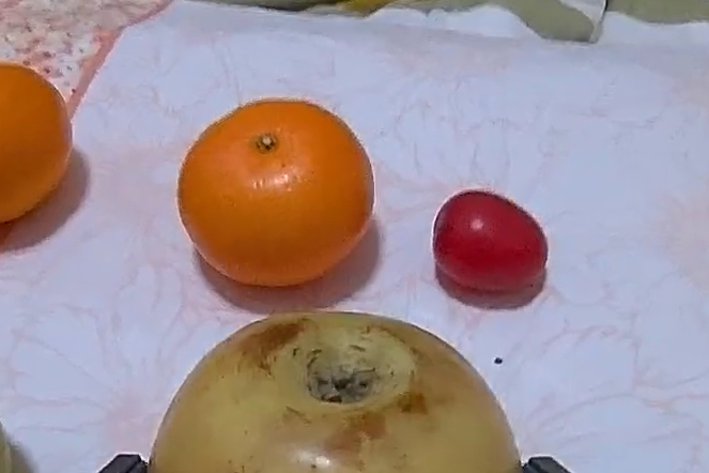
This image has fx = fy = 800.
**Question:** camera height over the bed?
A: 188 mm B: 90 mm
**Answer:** A

